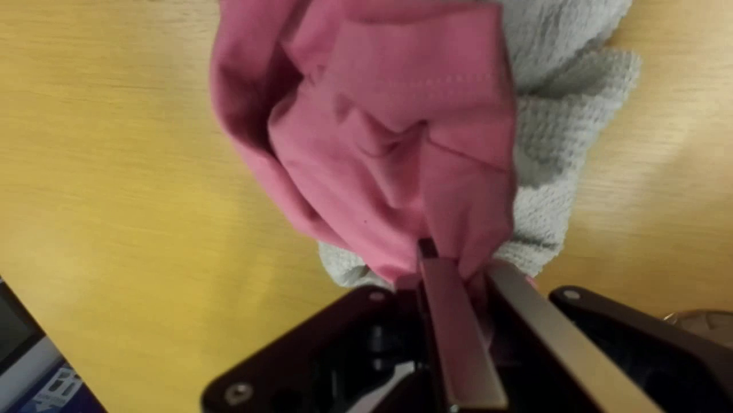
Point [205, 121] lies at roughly 30.1 centimetres from the camera.
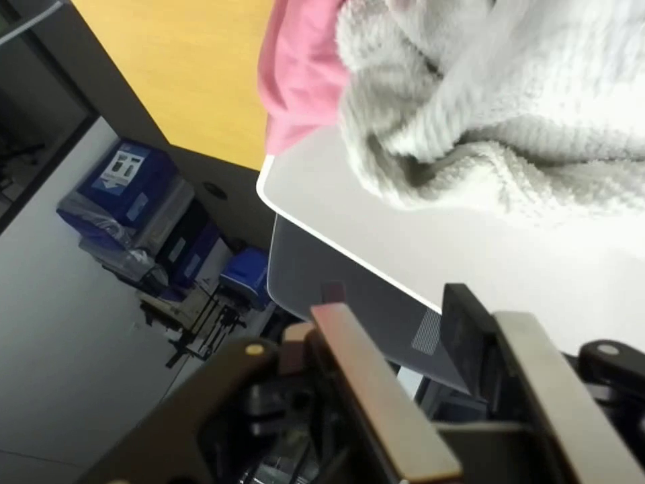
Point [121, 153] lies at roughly 394.2 centimetres from the camera.
